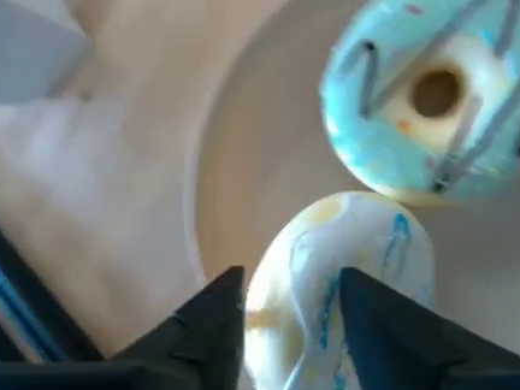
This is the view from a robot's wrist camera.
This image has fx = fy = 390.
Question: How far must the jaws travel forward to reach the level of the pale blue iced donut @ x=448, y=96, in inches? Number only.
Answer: 2.1

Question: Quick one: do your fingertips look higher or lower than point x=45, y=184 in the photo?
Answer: lower

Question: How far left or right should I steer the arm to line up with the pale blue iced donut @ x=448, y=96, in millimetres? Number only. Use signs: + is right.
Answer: 57

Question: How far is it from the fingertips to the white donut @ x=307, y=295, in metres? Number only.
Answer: 0.003

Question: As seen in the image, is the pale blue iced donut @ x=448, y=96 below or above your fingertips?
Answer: above

